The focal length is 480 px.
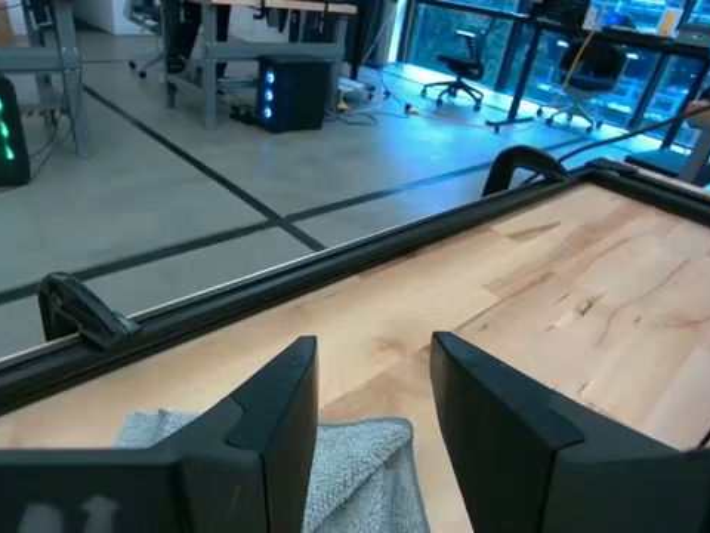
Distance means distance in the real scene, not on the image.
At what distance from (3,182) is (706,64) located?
14.859 feet

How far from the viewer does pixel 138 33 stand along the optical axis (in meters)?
5.418

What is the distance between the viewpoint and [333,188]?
9.160 ft

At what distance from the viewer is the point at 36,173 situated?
2401 millimetres

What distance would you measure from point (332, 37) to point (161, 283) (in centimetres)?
271.1

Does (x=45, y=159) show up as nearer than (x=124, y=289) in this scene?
No

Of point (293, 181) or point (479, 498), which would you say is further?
point (293, 181)

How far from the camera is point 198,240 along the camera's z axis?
2.066 metres

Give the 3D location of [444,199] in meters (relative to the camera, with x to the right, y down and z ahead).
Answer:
(0.528, -0.402, 2.904)

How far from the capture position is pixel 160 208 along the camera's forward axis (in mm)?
2272

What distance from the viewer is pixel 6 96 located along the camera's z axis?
208.4 centimetres

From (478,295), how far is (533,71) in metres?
4.909

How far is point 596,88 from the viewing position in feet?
13.721

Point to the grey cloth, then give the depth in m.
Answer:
[354, 459], 0.233 m

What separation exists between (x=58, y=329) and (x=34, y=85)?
3208mm

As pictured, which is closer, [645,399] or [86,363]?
[86,363]

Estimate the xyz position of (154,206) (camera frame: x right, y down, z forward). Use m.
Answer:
(-0.979, -0.292, 2.279)

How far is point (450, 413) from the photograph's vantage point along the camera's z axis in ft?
0.305
